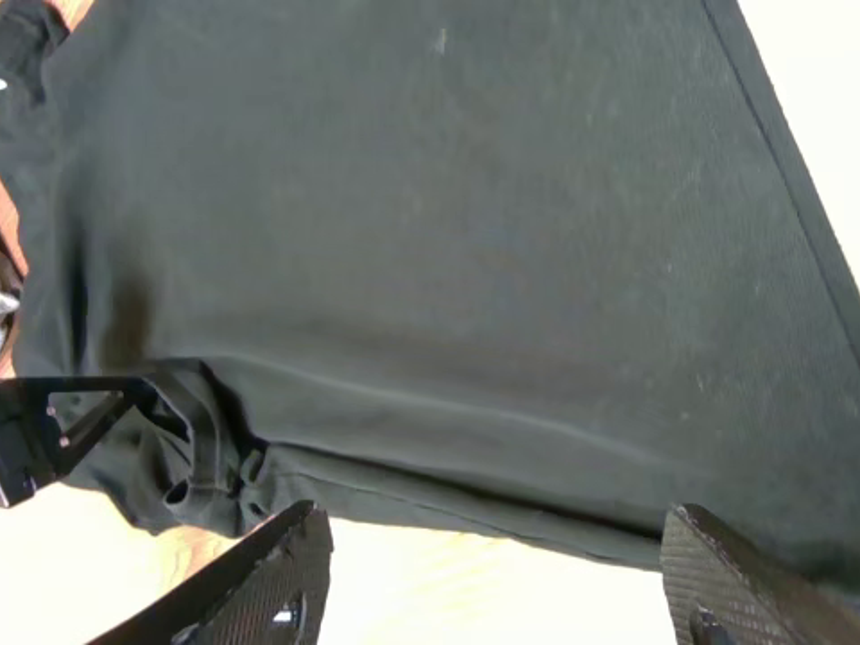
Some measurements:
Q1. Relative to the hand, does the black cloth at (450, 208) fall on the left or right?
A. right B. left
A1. B

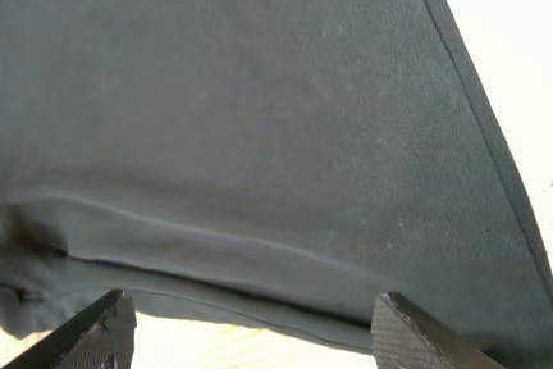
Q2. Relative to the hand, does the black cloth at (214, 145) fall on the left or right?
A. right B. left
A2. B

